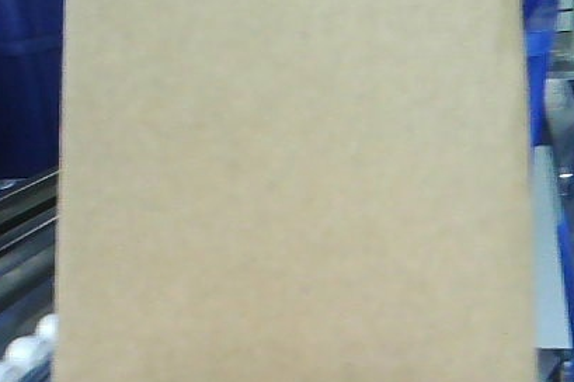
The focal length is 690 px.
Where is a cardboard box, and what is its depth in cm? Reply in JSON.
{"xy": [292, 311], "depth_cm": 8.2}
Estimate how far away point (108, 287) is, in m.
0.085
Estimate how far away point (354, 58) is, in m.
0.084
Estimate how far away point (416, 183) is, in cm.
8.3
